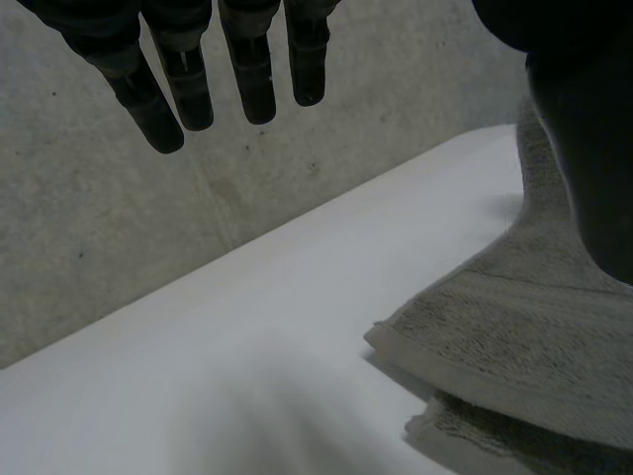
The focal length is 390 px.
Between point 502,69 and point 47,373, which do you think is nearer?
point 47,373

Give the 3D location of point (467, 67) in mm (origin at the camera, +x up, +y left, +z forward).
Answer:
(421, -364, 938)

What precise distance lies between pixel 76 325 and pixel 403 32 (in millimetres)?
829

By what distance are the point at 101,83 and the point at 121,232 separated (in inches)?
8.60

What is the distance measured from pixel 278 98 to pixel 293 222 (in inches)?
8.88

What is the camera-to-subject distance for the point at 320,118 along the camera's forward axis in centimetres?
75.0

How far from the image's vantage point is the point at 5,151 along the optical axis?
51.3cm

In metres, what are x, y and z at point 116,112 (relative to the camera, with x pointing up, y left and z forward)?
(0.191, 0.299, 0.573)

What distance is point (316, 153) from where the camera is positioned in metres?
0.754

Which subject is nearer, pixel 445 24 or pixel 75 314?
pixel 75 314

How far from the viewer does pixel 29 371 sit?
0.500 metres

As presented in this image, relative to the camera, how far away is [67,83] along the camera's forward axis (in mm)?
539

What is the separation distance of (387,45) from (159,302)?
2.205ft

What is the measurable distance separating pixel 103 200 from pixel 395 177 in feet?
1.683

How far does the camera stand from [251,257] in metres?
0.613

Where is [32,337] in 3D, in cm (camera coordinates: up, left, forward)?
(-13.9, 40.9, 55.2)

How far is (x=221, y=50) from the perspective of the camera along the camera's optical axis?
2.099 feet

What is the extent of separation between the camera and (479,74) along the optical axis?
0.960 meters

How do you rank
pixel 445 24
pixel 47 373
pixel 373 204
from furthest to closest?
pixel 445 24 → pixel 373 204 → pixel 47 373

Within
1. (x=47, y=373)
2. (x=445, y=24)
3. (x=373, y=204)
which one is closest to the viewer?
(x=47, y=373)

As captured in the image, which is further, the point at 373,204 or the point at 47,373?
the point at 373,204

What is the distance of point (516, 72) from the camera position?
40.50 inches

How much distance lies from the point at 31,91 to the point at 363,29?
23.11 inches
